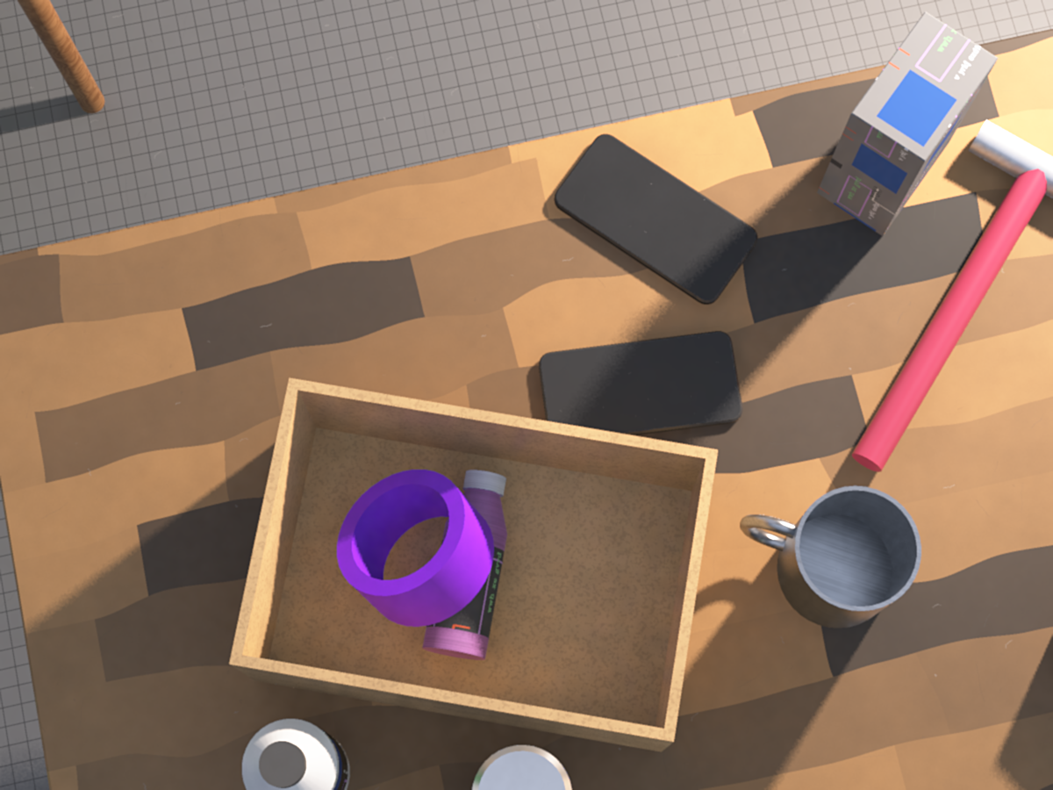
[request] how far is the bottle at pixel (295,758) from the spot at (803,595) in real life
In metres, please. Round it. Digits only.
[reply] 0.4
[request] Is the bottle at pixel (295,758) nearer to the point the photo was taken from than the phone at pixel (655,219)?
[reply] Yep
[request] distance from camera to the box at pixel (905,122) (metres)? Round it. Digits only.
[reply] 1.3
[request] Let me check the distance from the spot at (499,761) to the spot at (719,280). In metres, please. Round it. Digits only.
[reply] 0.4
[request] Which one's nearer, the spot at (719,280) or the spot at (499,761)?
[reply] spot at (499,761)
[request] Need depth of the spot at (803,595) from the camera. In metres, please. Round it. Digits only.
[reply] 1.3
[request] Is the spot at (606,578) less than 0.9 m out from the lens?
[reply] Nope
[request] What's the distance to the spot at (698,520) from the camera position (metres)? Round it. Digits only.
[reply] 1.3
